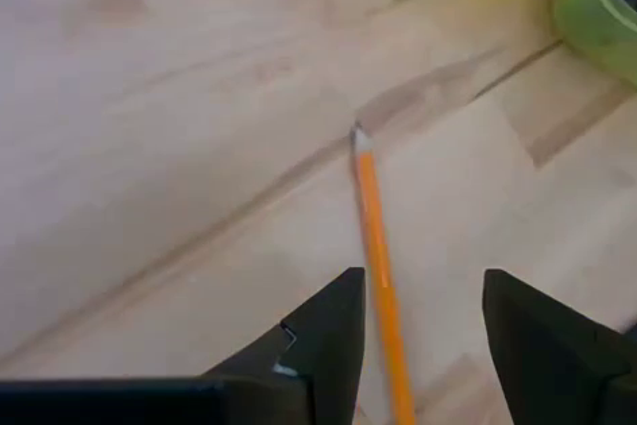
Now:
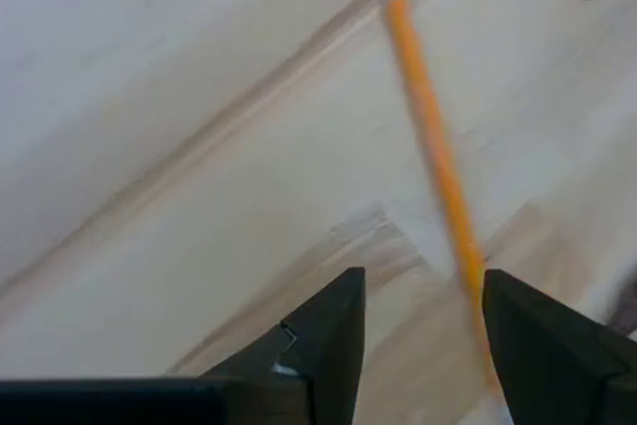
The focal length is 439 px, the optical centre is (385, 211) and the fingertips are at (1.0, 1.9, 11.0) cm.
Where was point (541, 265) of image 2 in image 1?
[473, 415]
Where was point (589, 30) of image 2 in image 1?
[535, 193]
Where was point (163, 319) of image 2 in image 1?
out of view
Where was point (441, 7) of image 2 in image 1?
[405, 162]
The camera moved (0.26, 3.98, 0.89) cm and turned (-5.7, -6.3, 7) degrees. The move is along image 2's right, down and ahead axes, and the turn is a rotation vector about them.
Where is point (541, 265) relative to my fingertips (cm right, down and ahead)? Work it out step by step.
Match in image 1: (473, 415)
Lens distortion: small
With the camera's turn undone = (473, 415) rotated by (5.7, 6.3, -7) degrees = (542, 355)
Disparity in y = 355 - 265 = 90 px
Pixels from centre = 355 - 211 = 144 px
Depth = (focal length * move down - pixels from centre * move ahead) / disparity = (439 * 3.98 - 144 * 0.89) / 90 = (1747.22 - 128.16) / 90 = 1619.06 / 90 = 18.0 cm
Right of the camera = (x - centre x) * depth / focal length = (541 - 385) * 18.0 / 439 = 6.4 cm
Down from the camera = (y - centre y) * depth / focal length = (265 - 211) * 18.0 / 439 = 2.2 cm
From the fingertips = (right, down, depth) - fingertips = (6.4, 2.2, 18.0) - (1.0, 1.9, 11.0) = (5.4, 0.3, 7.0) cm
Between the fingers? no
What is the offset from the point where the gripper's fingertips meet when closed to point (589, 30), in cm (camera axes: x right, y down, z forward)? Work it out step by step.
Match in image 1: (535, 193)
Lens distortion: small
With the camera's turn undone = (535, 193) rotated by (5.7, 6.3, -7) degrees = (587, 125)
Disparity in y = 125 - 30 = 95 px
Pixels from centre = 125 - 211 = -86 px
Depth = (focal length * move down - pixels from centre * move ahead) / disparity = (439 * 3.98 - (-86) * 0.89) / 95 = (1747.22 - (-76.54)) / 95 = 1823.76 / 95 = 19.2 cm
Right of the camera = (x - centre x) * depth / focal length = (589 - 385) * 19.2 / 439 = 8.9 cm
Down from the camera = (y - centre y) * depth / focal length = (30 - 211) * 19.2 / 439 = -7.9 cm
From the fingertips = (right, down, depth) - fingertips = (8.9, -7.9, 19.2) - (1.0, 1.9, 11.0) = (7.9, -9.8, 8.2) cm
Between the fingers? no
